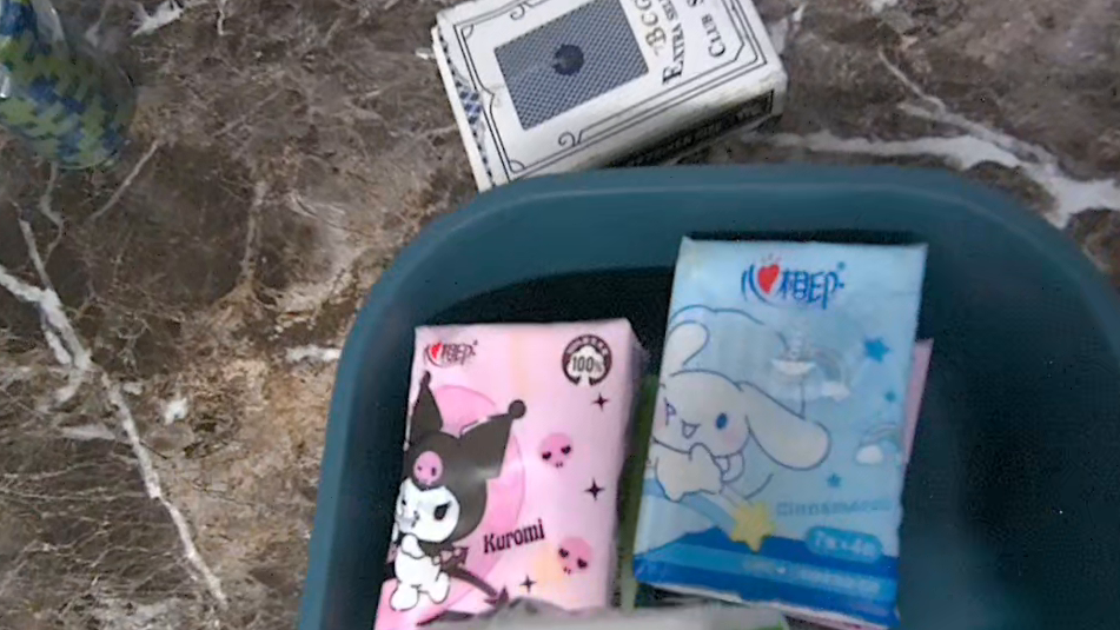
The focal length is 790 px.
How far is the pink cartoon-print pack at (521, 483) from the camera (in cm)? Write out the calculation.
Real size ~ 5.0 cm
Edge pixels: (402, 468), (618, 496)
Size in the image = sqrt((618 - 402)**2 + (496 - 468)**2) = 218 px
Distance from the camera = focal length * real size / size in the image = 790 * 5.0 / 218 = 18.1 cm
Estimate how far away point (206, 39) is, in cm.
28.9
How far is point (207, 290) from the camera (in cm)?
26.6
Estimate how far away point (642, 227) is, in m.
0.18
